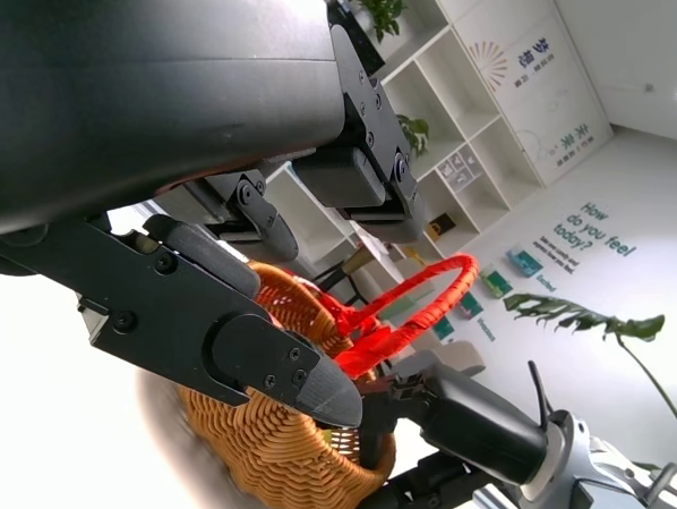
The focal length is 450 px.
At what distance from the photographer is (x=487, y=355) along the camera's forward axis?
3096 millimetres

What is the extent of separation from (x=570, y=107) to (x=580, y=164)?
48.5cm

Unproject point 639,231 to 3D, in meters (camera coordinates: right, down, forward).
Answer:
(1.977, -0.150, 2.916)

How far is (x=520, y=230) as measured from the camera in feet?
12.03

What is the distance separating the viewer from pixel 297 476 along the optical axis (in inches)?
10.63

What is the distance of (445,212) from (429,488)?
160.45 inches

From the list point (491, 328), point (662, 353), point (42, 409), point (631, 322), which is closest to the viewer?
point (42, 409)

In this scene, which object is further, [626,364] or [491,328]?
[491,328]

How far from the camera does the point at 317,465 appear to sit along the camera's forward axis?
0.27m

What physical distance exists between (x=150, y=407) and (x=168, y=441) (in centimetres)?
2.4

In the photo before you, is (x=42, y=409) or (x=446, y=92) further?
(x=446, y=92)

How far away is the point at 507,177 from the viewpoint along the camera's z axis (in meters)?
4.01

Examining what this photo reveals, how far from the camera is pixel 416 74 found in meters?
3.57

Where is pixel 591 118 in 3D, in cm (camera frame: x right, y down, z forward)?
(204.5, -110.1, 359.1)

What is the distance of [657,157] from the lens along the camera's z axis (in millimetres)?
3205

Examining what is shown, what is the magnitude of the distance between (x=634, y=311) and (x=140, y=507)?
300.9 centimetres

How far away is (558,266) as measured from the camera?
3172mm

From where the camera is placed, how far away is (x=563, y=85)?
11.315 ft

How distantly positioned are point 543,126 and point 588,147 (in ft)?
1.52

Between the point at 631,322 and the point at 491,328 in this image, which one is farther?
the point at 491,328

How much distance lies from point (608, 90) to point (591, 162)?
0.56m

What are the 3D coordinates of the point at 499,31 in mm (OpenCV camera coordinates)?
(1169, -1621, 3230)

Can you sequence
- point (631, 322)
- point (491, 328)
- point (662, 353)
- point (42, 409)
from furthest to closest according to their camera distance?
point (491, 328) > point (662, 353) > point (631, 322) > point (42, 409)
